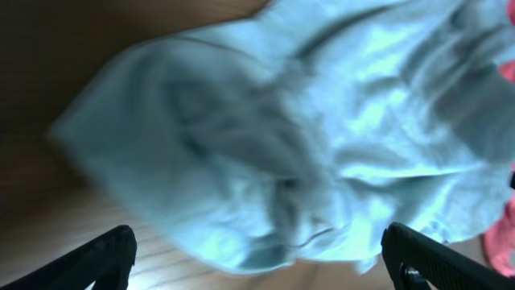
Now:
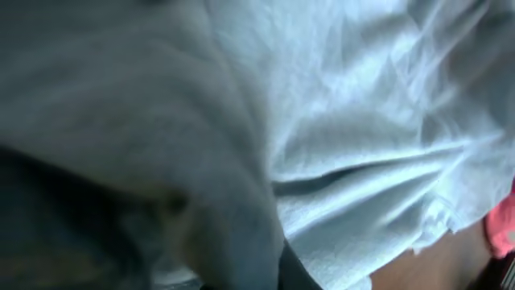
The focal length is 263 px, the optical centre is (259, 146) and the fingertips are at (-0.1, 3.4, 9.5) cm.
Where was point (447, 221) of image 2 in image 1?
[441, 232]
